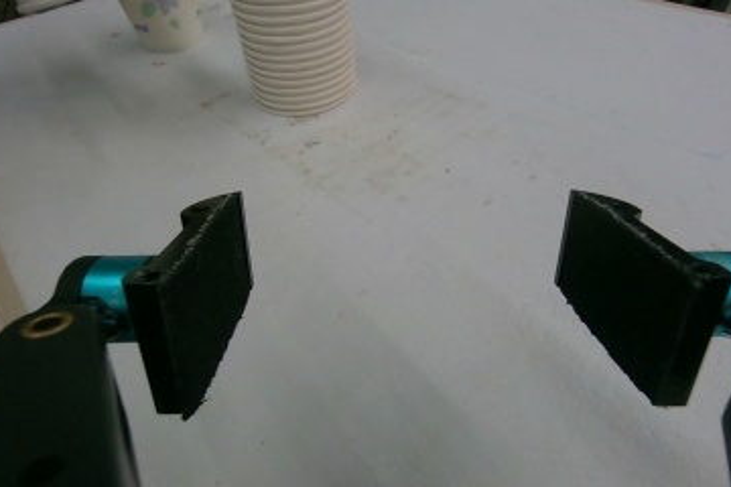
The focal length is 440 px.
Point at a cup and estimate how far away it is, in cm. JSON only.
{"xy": [165, 33], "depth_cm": 36.1}
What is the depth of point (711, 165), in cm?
22.9
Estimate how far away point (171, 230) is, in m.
0.221
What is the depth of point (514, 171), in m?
0.235
